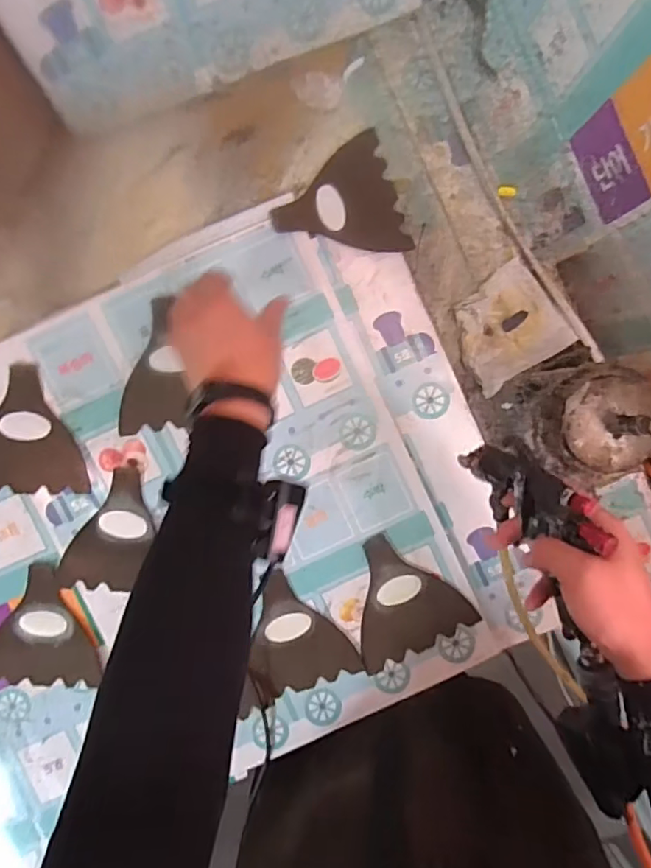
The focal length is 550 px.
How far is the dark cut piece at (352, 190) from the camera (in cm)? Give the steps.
Endpoints: (270, 217), (404, 217)
Real size ≈ 14.0 cm
Size in pixels = 404 - 270 = 134 px
Depth = focal length · real size / size in pixels = 550 · 14.0 / 134 = 57.5 cm
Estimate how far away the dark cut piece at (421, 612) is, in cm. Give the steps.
Endpoints: (376, 534), (376, 674)
Real size ≈ 15.2 cm
Size in pixels = 674 - 534 = 140 px
Depth = focal length · real size / size in pixels = 550 · 15.2 / 140 = 59.7 cm
